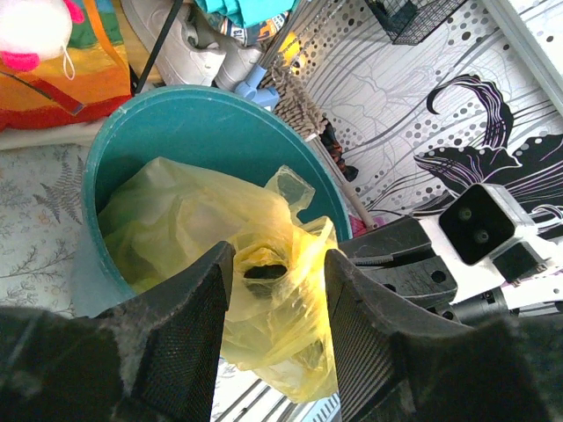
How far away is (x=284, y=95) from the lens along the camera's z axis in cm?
81.1

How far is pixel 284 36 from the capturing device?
0.591 m

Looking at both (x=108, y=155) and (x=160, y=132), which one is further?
(x=160, y=132)

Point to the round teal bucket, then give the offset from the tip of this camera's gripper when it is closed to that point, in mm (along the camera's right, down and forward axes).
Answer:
(202, 114), offset (-75, -116, 185)

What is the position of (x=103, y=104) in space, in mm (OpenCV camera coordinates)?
(-259, -165, 495)

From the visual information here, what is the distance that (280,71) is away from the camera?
0.811 metres

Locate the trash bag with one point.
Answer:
(175, 220)

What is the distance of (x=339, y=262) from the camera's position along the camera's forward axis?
121mm

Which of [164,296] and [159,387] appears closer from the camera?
[159,387]

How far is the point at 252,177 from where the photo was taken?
0.405 metres

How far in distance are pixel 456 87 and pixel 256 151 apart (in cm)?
56.3

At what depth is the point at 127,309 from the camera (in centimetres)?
7.7

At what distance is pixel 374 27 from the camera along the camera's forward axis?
0.793 m

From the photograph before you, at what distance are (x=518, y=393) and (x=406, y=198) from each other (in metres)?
0.899

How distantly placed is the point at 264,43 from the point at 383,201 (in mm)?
524

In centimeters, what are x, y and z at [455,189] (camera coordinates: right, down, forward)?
(40.7, -6.3, 79.0)

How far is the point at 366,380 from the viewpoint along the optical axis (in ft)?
0.249

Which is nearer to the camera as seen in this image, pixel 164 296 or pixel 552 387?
pixel 552 387

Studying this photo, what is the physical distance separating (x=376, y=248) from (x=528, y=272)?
3.41 inches
